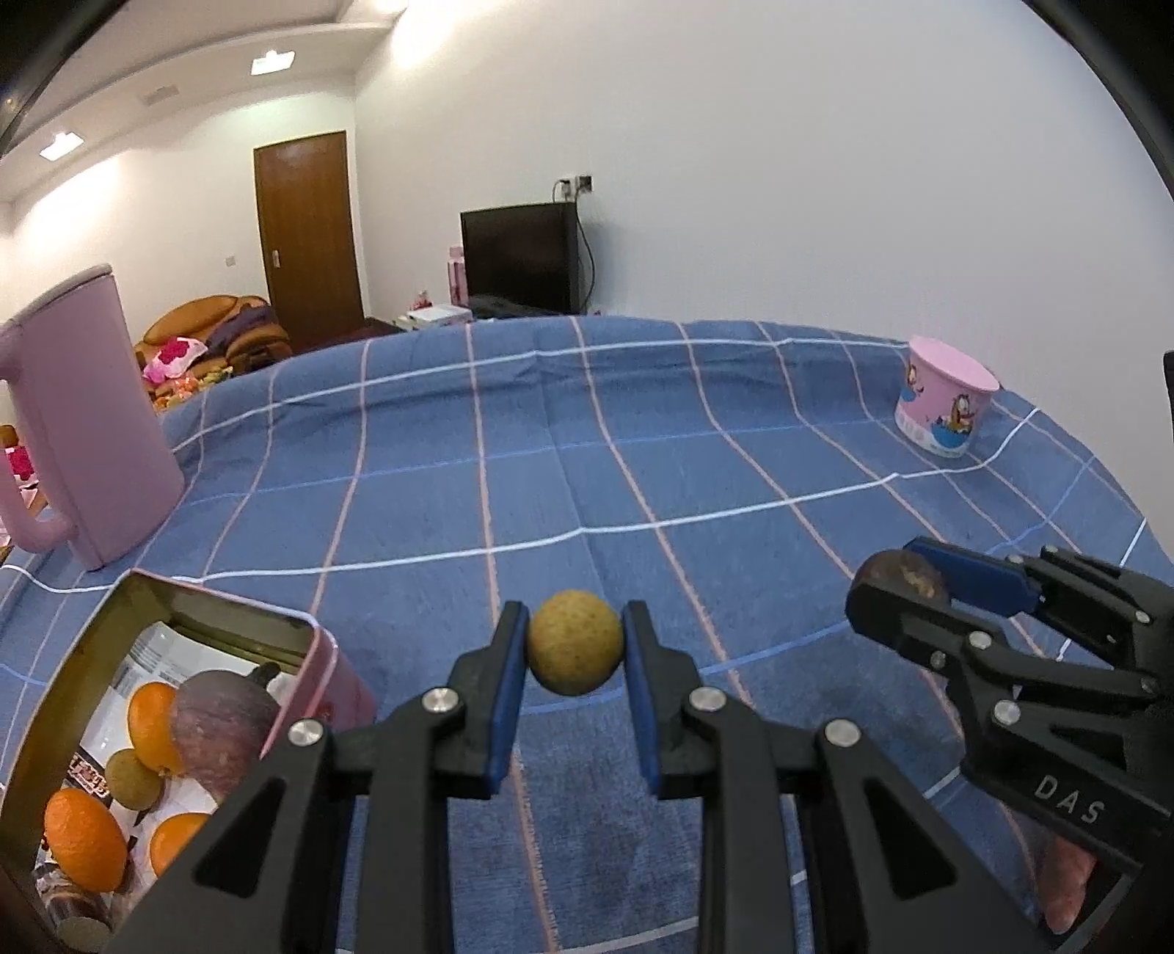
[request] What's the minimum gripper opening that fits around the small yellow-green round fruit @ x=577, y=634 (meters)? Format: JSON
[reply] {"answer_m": 0.025}
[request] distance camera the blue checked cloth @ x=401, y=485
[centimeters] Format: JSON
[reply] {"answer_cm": 27.3}
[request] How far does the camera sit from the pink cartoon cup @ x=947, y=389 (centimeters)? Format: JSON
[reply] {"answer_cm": 27.5}
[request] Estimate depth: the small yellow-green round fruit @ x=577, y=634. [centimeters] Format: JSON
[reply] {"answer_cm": 10.4}
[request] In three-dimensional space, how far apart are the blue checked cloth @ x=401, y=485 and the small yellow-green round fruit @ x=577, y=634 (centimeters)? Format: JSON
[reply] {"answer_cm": 20.7}
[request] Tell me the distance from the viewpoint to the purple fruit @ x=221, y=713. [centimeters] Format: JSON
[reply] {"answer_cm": 9.6}
